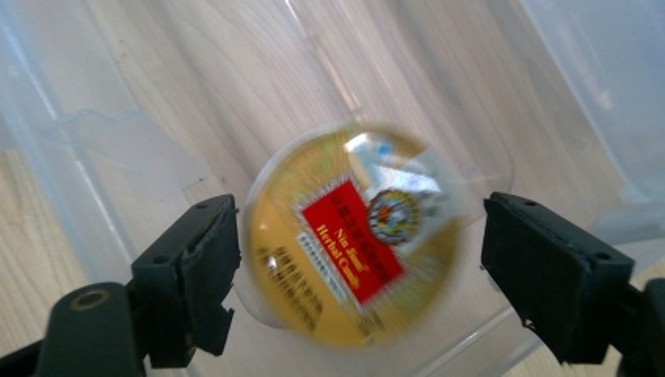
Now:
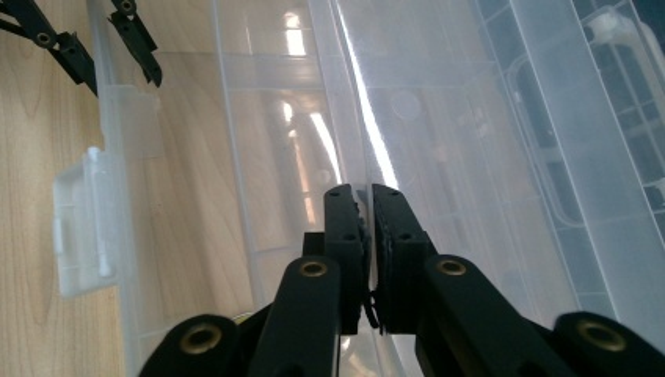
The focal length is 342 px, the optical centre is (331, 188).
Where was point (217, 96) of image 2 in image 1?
out of view
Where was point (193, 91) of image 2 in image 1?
out of view
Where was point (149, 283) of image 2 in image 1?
[142, 148]
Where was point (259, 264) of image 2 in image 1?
[283, 93]
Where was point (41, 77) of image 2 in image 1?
out of view
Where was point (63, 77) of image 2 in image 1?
out of view
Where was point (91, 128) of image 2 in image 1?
out of view
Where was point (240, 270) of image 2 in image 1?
[260, 108]
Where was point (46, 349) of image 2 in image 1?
[39, 250]
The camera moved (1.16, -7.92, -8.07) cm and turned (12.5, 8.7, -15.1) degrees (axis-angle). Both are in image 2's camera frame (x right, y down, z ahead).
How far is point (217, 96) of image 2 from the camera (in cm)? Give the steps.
Match in image 1: out of view, so can't triangulate
Estimated depth ≈ 29.5 cm
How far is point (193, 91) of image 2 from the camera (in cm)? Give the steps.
Match in image 1: out of view, so can't triangulate
Estimated depth ≈ 28.9 cm
